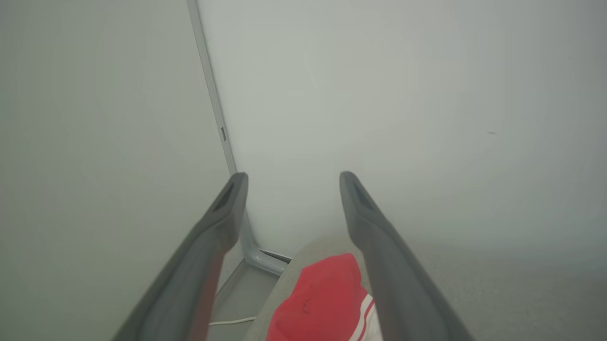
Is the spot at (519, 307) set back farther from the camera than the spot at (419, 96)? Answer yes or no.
no

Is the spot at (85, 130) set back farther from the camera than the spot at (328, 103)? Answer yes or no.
no

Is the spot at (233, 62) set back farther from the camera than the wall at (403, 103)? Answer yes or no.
yes

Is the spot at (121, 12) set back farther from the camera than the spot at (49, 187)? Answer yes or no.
yes

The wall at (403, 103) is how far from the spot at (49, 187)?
roughly 622 mm

